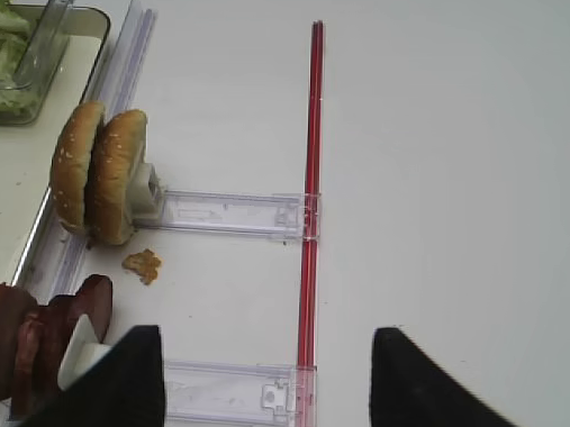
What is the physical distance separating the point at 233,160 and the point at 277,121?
54 mm

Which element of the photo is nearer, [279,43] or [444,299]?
[444,299]

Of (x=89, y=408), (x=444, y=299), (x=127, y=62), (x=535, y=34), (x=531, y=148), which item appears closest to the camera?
(x=89, y=408)

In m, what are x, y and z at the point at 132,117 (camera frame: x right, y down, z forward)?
(-0.098, -0.062, 0.350)

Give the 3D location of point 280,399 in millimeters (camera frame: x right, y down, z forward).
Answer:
(-3, 110, 324)

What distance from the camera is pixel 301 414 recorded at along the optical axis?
0.320m

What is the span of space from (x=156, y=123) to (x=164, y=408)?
35.9 cm

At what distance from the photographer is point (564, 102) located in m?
0.471

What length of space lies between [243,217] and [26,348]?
0.171m

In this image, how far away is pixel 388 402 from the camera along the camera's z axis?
0.340ft

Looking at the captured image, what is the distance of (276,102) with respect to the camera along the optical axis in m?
0.467

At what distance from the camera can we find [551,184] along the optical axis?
422 millimetres

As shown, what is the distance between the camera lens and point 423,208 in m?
0.408

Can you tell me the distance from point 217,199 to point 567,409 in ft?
0.856

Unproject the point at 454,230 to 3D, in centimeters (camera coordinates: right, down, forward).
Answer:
(12.1, 1.2, 39.7)

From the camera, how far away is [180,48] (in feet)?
1.653

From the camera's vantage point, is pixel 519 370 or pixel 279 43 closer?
pixel 519 370

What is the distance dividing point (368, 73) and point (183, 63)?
0.165 meters

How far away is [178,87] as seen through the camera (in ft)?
1.557

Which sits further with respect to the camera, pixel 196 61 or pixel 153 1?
pixel 153 1

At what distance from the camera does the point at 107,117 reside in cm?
45.0

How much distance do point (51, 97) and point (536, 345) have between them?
412mm

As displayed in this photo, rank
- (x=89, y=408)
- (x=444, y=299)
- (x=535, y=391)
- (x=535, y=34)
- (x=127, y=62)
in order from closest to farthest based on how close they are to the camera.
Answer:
1. (x=89, y=408)
2. (x=535, y=391)
3. (x=444, y=299)
4. (x=127, y=62)
5. (x=535, y=34)
